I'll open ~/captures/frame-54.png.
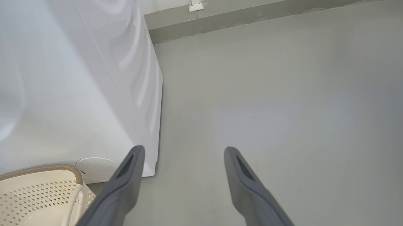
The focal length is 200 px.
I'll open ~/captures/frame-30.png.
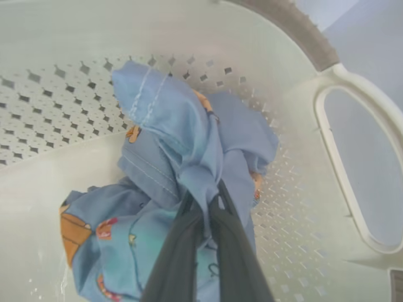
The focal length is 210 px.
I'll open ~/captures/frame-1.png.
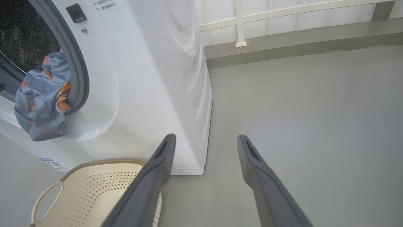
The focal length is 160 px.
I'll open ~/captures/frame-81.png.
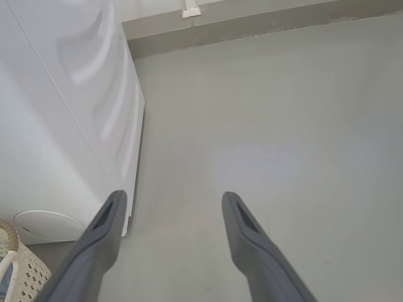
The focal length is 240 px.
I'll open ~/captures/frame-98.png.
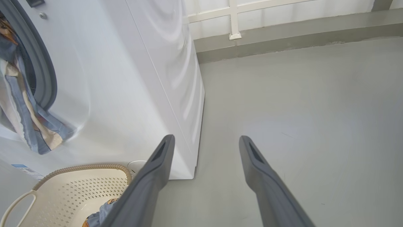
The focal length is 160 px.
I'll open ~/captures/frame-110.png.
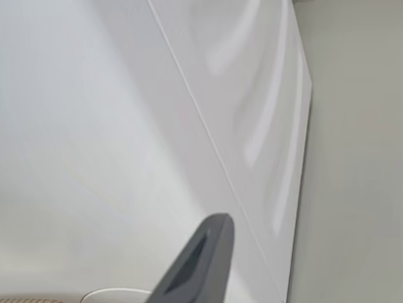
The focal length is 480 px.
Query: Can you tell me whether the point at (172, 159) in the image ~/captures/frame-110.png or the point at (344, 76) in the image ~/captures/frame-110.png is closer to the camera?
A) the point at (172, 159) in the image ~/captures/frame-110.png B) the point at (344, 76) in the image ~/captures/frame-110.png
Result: A)
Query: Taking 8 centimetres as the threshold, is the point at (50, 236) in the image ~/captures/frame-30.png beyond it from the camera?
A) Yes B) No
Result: A)
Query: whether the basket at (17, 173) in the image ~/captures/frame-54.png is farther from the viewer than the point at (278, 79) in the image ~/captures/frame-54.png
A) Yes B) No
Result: B)
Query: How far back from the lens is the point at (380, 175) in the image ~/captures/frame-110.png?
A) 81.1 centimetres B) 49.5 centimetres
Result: B)
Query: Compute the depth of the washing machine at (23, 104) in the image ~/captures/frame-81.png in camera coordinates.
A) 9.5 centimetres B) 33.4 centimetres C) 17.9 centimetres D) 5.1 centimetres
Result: C)
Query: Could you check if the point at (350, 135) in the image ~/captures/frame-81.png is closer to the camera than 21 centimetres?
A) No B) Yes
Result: A)
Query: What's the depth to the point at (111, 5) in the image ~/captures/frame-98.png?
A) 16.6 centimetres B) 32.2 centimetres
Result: A)
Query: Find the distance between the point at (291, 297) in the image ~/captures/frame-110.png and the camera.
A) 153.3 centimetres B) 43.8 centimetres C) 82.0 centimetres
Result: B)
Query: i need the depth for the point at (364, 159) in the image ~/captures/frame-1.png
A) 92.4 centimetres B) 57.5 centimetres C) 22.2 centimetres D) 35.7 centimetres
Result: D)
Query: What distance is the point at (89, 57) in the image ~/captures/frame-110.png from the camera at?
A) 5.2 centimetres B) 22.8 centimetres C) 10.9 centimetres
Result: B)
